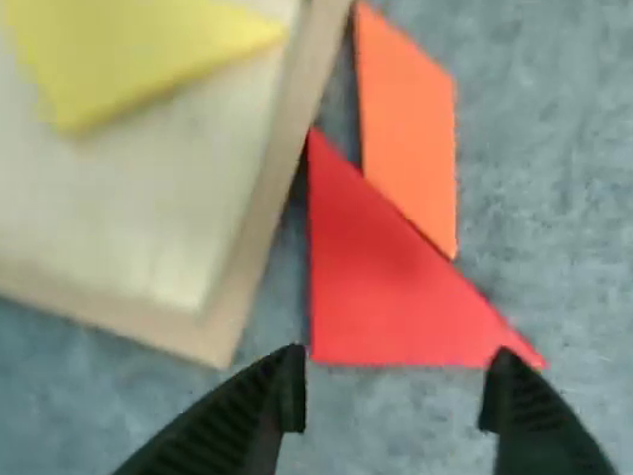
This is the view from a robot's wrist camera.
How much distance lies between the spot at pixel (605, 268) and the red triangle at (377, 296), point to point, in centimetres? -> 6.8 cm
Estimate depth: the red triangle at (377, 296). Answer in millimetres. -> 156 mm
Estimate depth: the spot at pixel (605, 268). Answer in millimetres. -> 157 mm
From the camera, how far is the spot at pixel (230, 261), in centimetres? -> 15.9 cm
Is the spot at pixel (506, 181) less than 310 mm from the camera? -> Yes
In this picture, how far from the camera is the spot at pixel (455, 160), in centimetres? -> 15.9 cm
